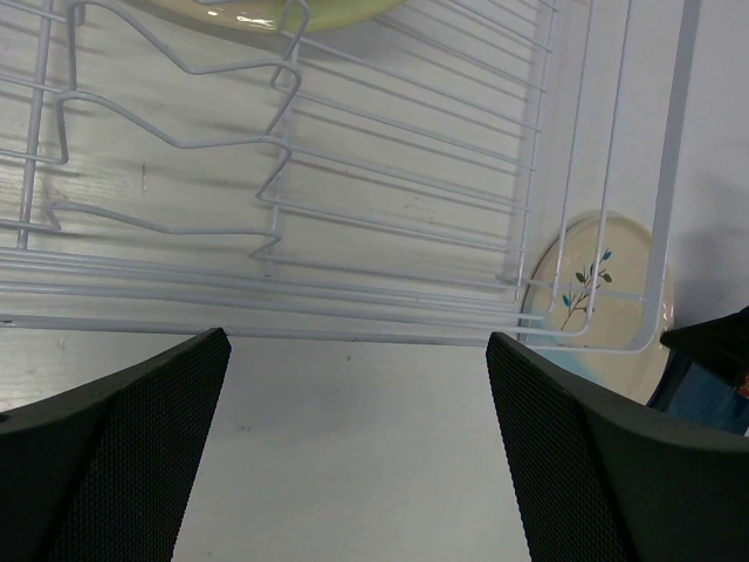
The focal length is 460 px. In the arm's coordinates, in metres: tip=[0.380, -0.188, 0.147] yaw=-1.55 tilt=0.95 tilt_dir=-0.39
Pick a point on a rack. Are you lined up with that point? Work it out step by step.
Rack: at (352, 184)
Going straight down, the gripper lands at: (251, 305)
Error right in the image ~ 0.064 m
Error up in the image ~ 0.076 m
Image right, in the arm's axes = (cos(yaw), sin(yaw)) = (cos(-1.55), sin(-1.55)) = (0.021, -1.000)
Image up, in the arm's axes = (-sin(yaw), cos(yaw)) = (1.000, 0.021)
Move = error right * image right + error up * image up = 0.064 * (0.021, -1.000) + 0.076 * (1.000, 0.021) = (0.077, -0.062) m
Goal = tip + move = (0.380, -0.188) + (0.077, -0.062) = (0.457, -0.250) m
Distance to move = sqrt(0.077**2 + (-0.062)**2) = 0.099 m
Lined up (within 0.02 m)? 0.099 >= 0.02, so no
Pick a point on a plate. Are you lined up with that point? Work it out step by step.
Plate: at (633, 375)
Going straight down, the gripper lands at: (251, 305)
Error right in the image ~ 0.379 m
Error up in the image ~ -0.082 m
Image right, in the arm's axes = (cos(yaw), sin(yaw)) = (cos(-1.55), sin(-1.55)) = (0.021, -1.000)
Image up, in the arm's axes = (-sin(yaw), cos(yaw)) = (1.000, 0.021)
Move = error right * image right + error up * image up = 0.379 * (0.021, -1.000) + (-0.082) * (1.000, 0.021) = (-0.074, -0.381) m
Goal = tip + move = (0.380, -0.188) + (-0.074, -0.381) = (0.306, -0.569) m
Distance to move = sqrt((-0.074)**2 + (-0.381)**2) = 0.388 m
Lined up (within 0.02 m)? 0.388 >= 0.02, so no
